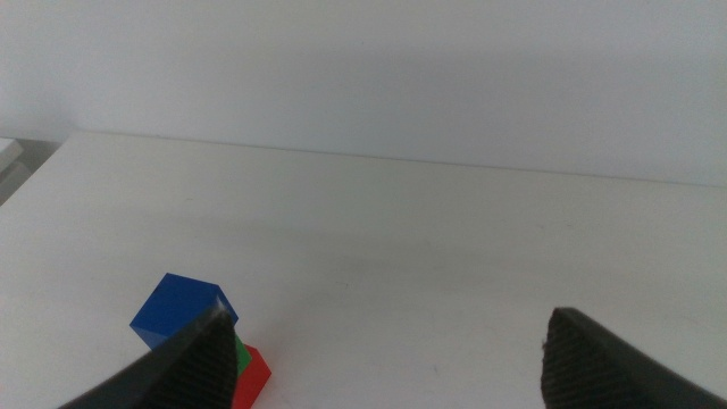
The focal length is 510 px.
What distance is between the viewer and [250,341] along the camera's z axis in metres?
0.523

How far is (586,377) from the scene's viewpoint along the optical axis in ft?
0.323

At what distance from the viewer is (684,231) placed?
0.554m

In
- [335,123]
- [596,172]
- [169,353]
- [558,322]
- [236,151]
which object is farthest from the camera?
[236,151]

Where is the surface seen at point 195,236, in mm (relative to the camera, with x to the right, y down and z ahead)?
(-204, 41, 624)

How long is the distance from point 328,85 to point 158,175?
0.271 metres

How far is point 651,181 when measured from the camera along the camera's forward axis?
612 millimetres

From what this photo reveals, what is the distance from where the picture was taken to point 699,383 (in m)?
0.443

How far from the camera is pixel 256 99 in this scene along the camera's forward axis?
698 mm

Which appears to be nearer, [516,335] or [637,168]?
[516,335]

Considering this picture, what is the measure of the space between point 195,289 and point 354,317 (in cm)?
18.5

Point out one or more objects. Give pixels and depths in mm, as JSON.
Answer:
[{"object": "blue cube", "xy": [177, 309], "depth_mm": 394}]

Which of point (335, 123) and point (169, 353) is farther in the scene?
point (335, 123)

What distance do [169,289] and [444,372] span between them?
0.258 metres

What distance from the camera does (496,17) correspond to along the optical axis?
0.525 metres

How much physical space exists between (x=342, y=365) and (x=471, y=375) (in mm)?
123

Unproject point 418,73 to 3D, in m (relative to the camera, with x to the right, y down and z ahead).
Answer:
(0.063, -0.151, 0.598)

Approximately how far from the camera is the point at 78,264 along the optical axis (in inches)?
24.15
